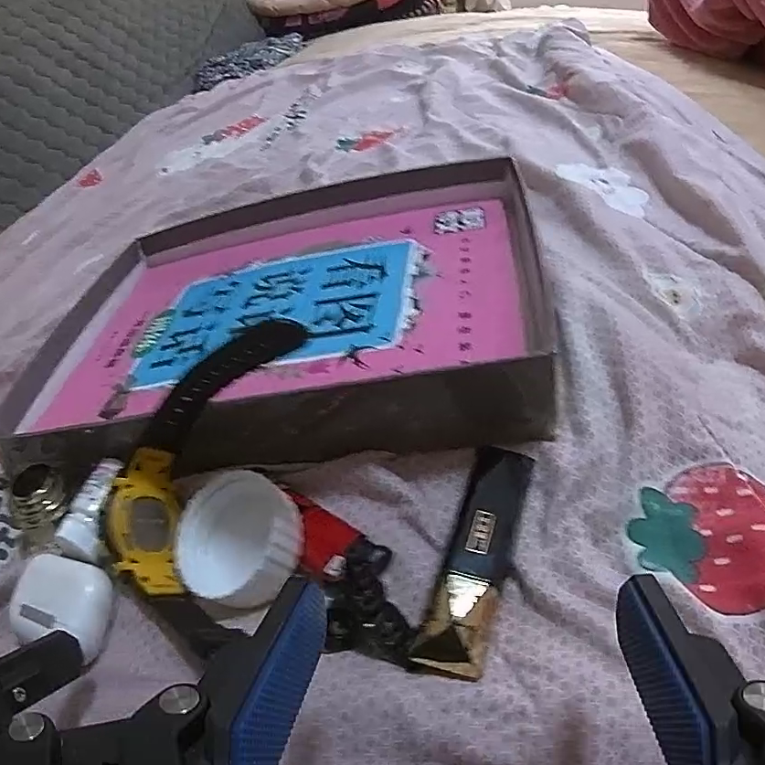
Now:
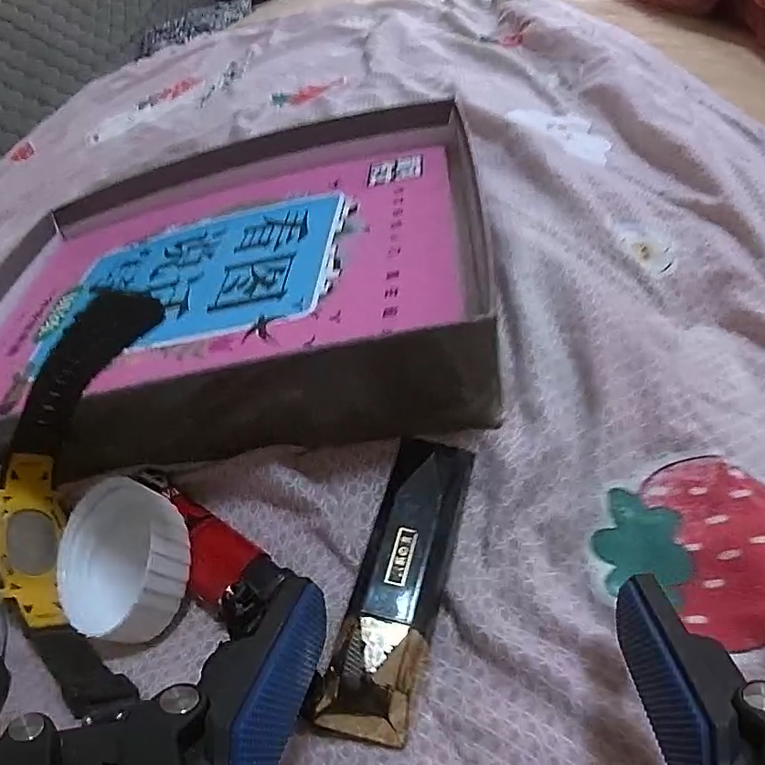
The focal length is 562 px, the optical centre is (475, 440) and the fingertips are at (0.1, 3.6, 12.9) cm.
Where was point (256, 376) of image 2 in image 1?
[351, 395]
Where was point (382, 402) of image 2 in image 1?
[461, 418]
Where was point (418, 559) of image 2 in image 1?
[495, 534]
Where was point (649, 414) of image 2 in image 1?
[673, 430]
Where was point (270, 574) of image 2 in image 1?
[368, 550]
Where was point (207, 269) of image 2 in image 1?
[297, 302]
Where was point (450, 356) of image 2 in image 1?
[515, 384]
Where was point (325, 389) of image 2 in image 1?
[412, 408]
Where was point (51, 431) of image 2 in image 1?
[176, 431]
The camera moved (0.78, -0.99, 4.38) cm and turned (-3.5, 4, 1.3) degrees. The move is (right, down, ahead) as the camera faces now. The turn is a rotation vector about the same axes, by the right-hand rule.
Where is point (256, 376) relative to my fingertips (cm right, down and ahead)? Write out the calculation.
Match in image 1: (351, 395)
Lens distortion: too large to triangulate
Estimated depth ~ 14.9 cm
Right of the camera ~ -6.2 cm
Down from the camera ~ -1.8 cm
Offset = (right, down, depth) - fingertips = (-6.2, -1.8, 14.9) - (0.1, 3.6, 12.9) = (-6.3, -5.4, 2.0) cm
Would the fingertips close on that exact spot? no
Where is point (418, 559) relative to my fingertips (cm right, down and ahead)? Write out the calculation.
Match in image 1: (495, 534)
Lens distortion: small
With the camera's turn undone = (495, 534) rotated by (3.5, -4, -1.3) degrees = (457, 499)
Shift in y = 499 - 559 = -60 px
Pixels from centre = 499 - 440 = 59 px
Depth = (focal length * move down - pixels from centre * move ahead) / shift = (562 * (-0.99) - 59 * 4.38) / (-60) = (-556.38 - 258.42) / (-60) = -814.8 / (-60) = 13.6 cm
Right of the camera = (x - centre x) * depth / focal length = (418 - 475) * 13.6 / 562 = -1.4 cm
Down from the camera = (y - centre y) * depth / focal length = (559 - 440) * 13.6 / 562 = 2.9 cm
Offset = (right, down, depth) - fingertips = (-1.4, 2.9, 13.6) - (0.1, 3.6, 12.9) = (-1.5, -0.7, 0.7) cm
Would the fingertips close on that exact spot? maybe
